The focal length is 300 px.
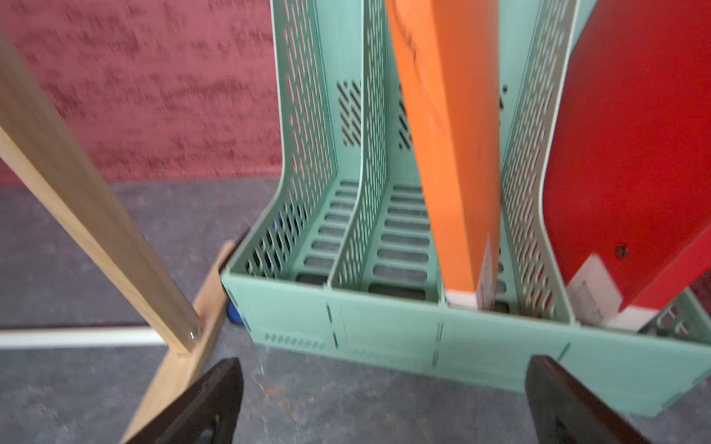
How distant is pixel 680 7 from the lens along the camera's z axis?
0.514ft

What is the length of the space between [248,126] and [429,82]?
413 mm

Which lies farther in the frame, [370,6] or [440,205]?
[370,6]

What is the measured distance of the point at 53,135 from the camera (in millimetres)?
167

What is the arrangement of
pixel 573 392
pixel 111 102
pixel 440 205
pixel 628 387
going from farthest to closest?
pixel 111 102, pixel 628 387, pixel 440 205, pixel 573 392

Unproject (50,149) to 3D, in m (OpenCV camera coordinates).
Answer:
(-0.155, -0.035, 0.167)

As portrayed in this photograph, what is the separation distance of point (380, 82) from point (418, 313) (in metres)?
0.234

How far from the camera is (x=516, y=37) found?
29.0 cm

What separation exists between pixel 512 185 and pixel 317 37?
27.2 centimetres

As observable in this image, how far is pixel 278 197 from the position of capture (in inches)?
11.93

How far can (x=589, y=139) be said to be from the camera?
0.739 feet

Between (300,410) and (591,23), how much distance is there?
0.398 metres

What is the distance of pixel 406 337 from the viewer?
0.739 feet

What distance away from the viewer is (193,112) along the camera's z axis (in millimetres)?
466

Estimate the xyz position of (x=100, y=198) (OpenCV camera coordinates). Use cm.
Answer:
(-15.1, -1.4, 19.4)

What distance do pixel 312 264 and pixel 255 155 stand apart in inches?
9.57

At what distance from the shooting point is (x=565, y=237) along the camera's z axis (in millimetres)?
238

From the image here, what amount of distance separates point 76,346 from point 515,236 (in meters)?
0.437

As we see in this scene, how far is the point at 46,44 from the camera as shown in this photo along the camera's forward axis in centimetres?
41.8

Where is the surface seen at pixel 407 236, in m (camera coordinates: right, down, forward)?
(0.064, 0.015, 0.361)

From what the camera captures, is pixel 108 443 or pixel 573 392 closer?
pixel 573 392

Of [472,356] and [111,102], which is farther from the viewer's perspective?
[111,102]

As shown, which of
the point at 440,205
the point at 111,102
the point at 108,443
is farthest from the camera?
the point at 111,102
